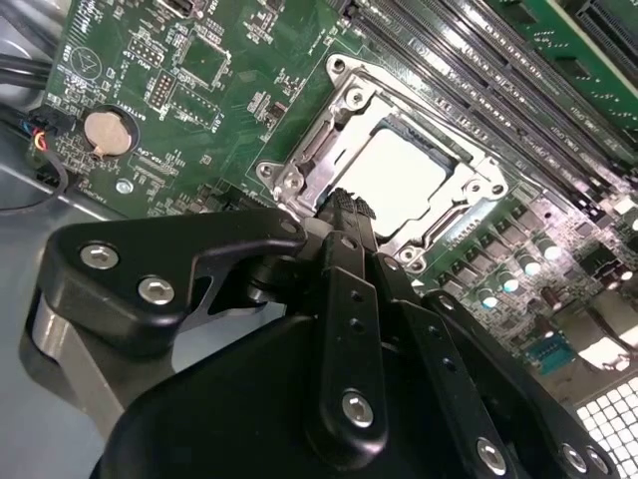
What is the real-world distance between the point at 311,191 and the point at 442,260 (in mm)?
82

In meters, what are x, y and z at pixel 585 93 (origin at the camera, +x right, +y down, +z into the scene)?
(0.107, -0.057, 0.155)

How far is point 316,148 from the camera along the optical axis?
0.171m

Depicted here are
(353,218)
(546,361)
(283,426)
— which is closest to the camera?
(283,426)

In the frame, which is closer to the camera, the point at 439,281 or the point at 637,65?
the point at 637,65

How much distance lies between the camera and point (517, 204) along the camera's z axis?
19.0cm

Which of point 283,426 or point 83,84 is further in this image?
point 83,84

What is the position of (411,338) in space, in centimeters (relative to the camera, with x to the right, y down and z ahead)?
(2.1, 2.3, 8.9)

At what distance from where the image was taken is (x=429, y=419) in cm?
7.2

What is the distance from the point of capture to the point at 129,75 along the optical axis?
16.2cm

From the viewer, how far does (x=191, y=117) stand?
17.1 centimetres

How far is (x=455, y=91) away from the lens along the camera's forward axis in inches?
6.33

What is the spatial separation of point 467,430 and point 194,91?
15.6 centimetres

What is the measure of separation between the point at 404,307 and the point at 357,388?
0.036m

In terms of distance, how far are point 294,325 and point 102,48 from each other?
0.144m

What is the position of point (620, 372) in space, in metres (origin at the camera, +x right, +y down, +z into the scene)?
(0.161, 0.072, 0.208)

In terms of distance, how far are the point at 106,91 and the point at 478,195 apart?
6.71 inches

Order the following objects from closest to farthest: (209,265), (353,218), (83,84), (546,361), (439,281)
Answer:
(209,265) < (353,218) < (83,84) < (439,281) < (546,361)

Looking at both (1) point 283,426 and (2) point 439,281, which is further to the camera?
(2) point 439,281

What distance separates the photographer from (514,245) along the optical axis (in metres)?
0.202

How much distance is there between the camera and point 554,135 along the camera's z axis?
0.170 m

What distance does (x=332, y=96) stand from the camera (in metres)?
0.162

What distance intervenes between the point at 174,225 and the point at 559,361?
0.242 meters
